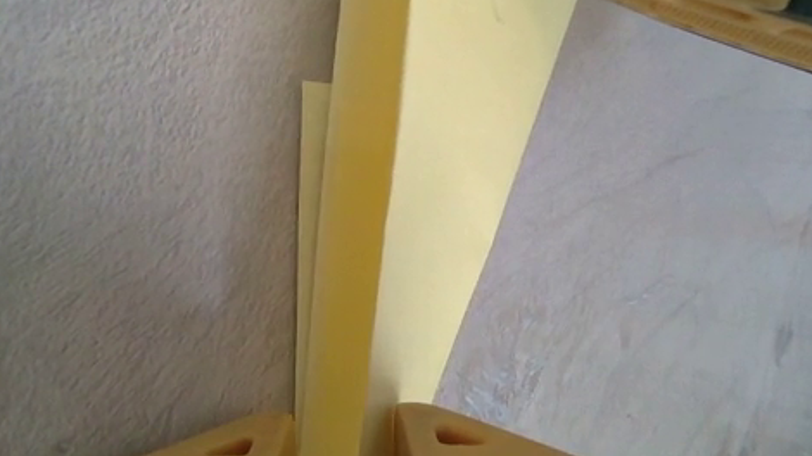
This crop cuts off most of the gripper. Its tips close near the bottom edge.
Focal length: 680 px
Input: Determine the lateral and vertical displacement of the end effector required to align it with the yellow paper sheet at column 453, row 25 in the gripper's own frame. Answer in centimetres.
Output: right: 1.7 and up: 5.0
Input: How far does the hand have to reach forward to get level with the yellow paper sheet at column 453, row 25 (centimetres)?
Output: 3.0
